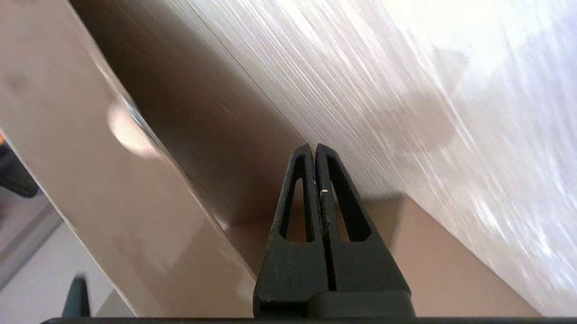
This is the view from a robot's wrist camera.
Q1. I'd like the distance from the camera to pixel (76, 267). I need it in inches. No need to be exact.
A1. Somewhere near 33 inches.

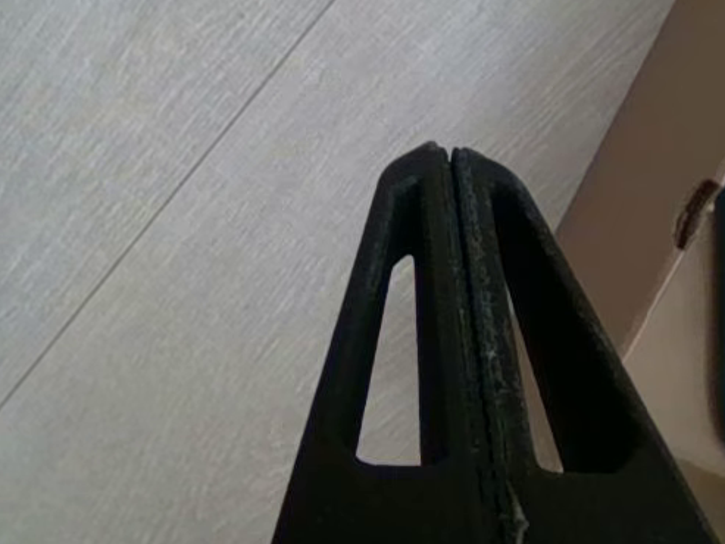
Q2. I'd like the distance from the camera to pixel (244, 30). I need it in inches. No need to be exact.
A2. Somewhere near 18 inches.

